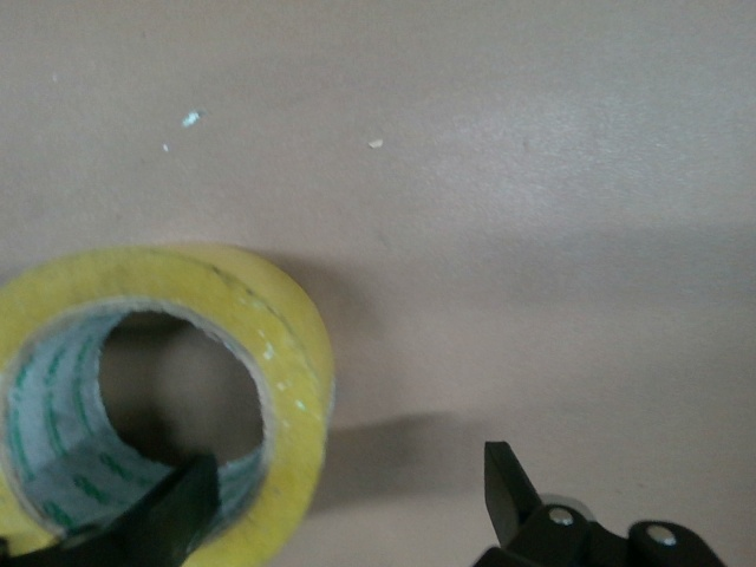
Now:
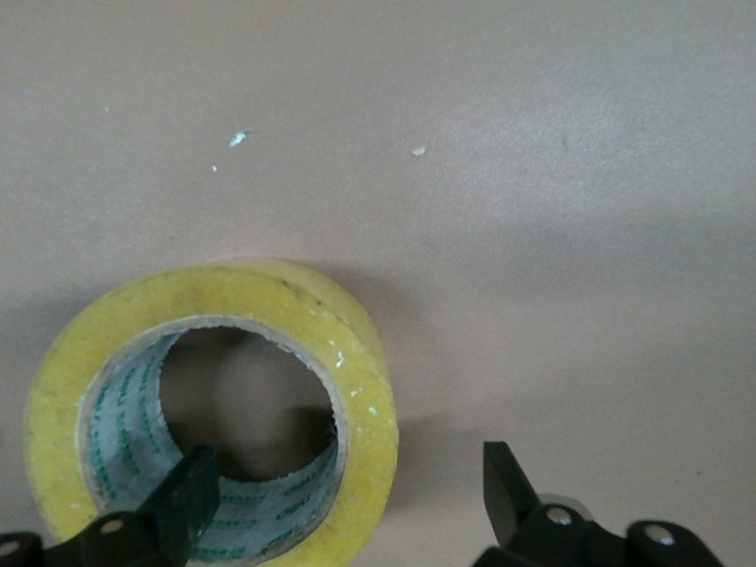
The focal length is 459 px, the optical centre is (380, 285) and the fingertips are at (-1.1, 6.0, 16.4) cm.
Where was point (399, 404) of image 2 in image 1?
[343, 399]
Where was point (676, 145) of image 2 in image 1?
[637, 155]
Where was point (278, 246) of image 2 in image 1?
[227, 231]
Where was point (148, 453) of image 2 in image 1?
[79, 435]
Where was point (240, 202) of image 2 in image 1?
[190, 184]
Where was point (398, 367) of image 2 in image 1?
[344, 363]
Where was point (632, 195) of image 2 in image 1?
[591, 202]
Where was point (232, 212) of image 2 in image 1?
[181, 193]
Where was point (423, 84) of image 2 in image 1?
[385, 75]
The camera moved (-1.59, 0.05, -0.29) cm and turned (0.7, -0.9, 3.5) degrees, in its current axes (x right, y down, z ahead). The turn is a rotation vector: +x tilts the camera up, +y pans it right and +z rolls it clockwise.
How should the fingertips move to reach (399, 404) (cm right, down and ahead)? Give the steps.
Match in image 1: (343, 399)
Lens distortion: small
With the camera's turn undone = (343, 399) rotated by (-0.7, 0.9, -3.5) degrees = (357, 407)
Shift in x = 357 − 399 = -42 px
Pixels from centre = 357 − 380 = -23 px
Depth = (focal length × move right − pixels from centre × move ahead) / shift = (459 × (-1.59) − (-23) × (-0.29)) / (-42) = (-729.81 − 6.67) / (-42) = -736.48 / (-42) = 17.5 cm
Right of the camera = (x − centre x) × depth / focal length = (399 − 380) × 17.5 / 459 = 0.7 cm
Down from the camera = (y − centre y) × depth / focal length = (404 − 285) × 17.5 / 459 = 4.5 cm
Offset = (right, down, depth) − fingertips = (0.7, 4.5, 17.5) − (-1.1, 6.0, 16.4) = (1.8, -1.5, 1.1) cm
Would closing now pinch that exact spot? maybe
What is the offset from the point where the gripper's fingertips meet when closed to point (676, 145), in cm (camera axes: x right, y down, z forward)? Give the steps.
Match in image 1: (637, 155)
Lens distortion: small
With the camera's turn undone = (637, 155) rotated by (-0.7, 0.9, -3.5) degrees = (637, 144)
Shift in x = 637 − 676 = -39 px
Pixels from centre = 637 − 380 = 257 px
Depth = (focal length × move right − pixels from centre × move ahead) / shift = (459 × (-1.59) − 257 × (-0.29)) / (-39) = (-729.81 − (-74.53)) / (-39) = -655.28 / (-39) = 16.8 cm
Right of the camera ≈ 11.0 cm
Down from the camera ≈ -5.2 cm
Offset = (right, down, depth) − fingertips = (11.0, -5.2, 16.8) − (-1.1, 6.0, 16.4) = (12.1, -11.2, 0.4) cm
Would closing now pinch that exact spot? no
